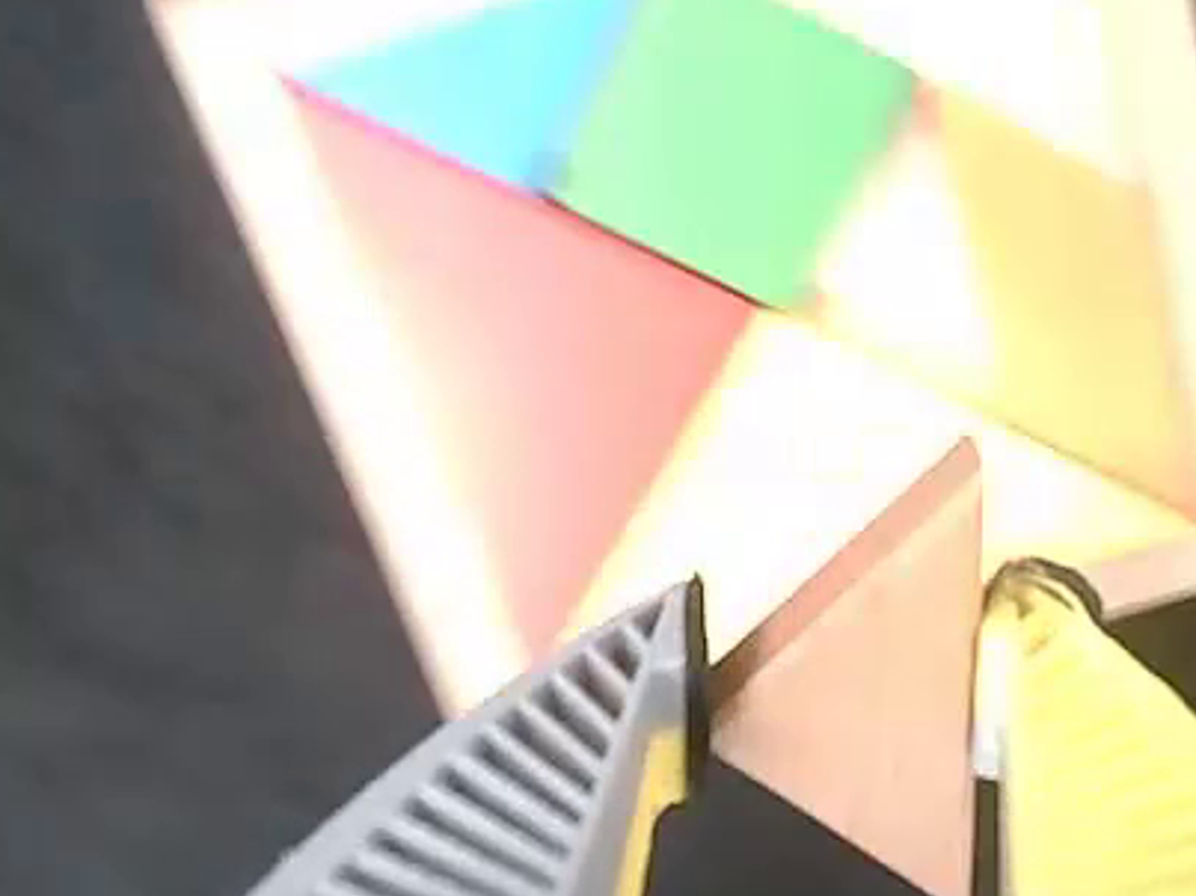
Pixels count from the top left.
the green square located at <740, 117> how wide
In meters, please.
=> Something like 0.035 m.
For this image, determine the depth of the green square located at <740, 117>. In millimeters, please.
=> It's roughly 175 mm from the lens.
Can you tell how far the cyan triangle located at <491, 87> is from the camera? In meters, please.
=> It's roughly 0.175 m from the lens.
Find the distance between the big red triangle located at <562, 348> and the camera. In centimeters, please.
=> The depth is 18.6 cm.
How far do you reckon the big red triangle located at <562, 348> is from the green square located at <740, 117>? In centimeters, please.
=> roughly 4.0 cm
